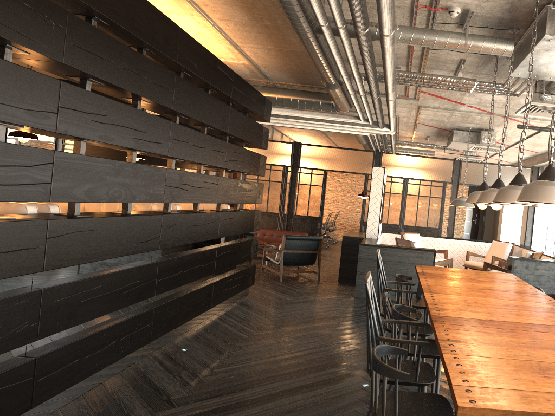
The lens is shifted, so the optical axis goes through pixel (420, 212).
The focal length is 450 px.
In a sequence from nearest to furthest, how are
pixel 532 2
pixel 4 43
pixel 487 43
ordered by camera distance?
1. pixel 4 43
2. pixel 532 2
3. pixel 487 43

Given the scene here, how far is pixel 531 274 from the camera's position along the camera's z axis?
7019 millimetres

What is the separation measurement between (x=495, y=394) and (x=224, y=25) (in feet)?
14.6

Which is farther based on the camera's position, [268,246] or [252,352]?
[268,246]

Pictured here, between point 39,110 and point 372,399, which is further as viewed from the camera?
point 39,110

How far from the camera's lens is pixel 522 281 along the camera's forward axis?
475 cm

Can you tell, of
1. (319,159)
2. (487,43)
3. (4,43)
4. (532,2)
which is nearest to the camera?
(4,43)

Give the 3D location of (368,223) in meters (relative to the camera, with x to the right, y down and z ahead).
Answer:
(-0.93, 0.19, 8.04)

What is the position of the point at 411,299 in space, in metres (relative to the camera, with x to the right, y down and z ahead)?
(-0.08, 0.78, 4.03)

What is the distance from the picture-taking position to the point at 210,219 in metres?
4.67

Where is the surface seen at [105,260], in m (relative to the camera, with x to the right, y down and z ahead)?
(-2.18, 0.33, 3.12)

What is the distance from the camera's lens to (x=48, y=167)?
8.07 ft

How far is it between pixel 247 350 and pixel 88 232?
182 cm

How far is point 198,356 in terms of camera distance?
3896 mm

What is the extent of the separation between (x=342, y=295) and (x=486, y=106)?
3646 mm

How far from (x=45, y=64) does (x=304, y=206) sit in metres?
9.52

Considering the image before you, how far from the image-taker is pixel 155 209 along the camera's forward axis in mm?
4363

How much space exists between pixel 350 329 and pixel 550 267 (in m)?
3.44

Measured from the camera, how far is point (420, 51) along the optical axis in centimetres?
474

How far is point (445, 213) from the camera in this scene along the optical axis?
16.0 metres

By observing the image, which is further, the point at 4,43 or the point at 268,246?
the point at 268,246

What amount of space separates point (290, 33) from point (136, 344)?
3.17 metres

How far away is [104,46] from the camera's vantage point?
281 cm
